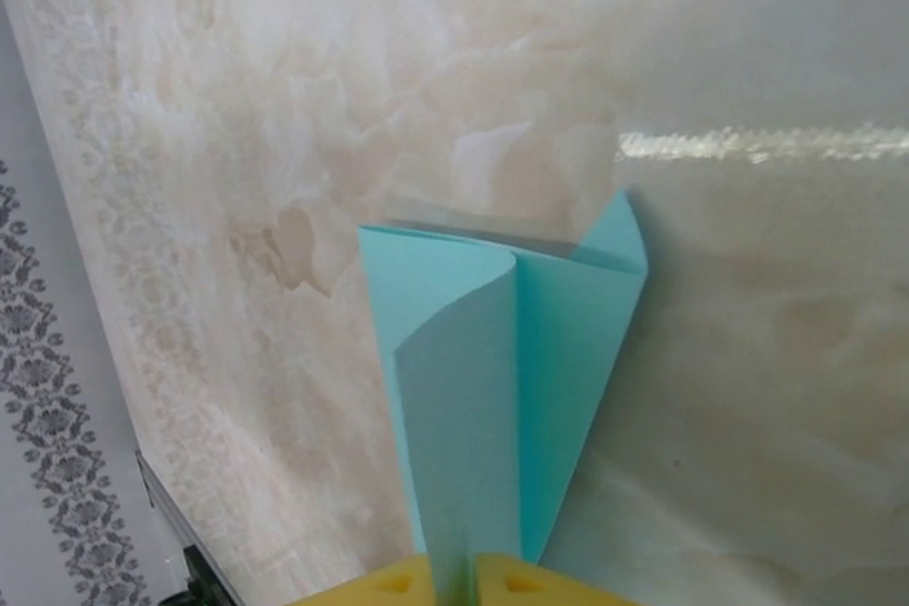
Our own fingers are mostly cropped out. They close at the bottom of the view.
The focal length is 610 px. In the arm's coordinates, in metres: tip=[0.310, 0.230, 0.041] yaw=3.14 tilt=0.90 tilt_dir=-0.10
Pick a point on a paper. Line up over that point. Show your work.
Paper: at (534, 308)
Going straight down, the gripper lands at: (599, 501)
Gap right in the picture ≈ -0.014 m
Gap up in the picture ≈ 0.035 m
Picture right, in the arm's axes = (cos(yaw), sin(yaw)) = (cos(3.14), sin(3.14)) = (-1.000, 0.002)
Picture up, in the arm's axes = (-sin(yaw), cos(yaw)) = (-0.002, -1.000)
Move = gap right × picture right + gap up × picture up = -0.014 × (-1.000, 0.002) + 0.035 × (-0.002, -1.000) = (0.014, -0.035) m
New position = tip + move = (0.310, 0.230) + (0.014, -0.035) = (0.324, 0.195) m
Length of the move = √(0.014² + (-0.035)²) = 0.038 m
Lined up before the move (within 0.02 m)? 0.038 ≥ 0.02, so no
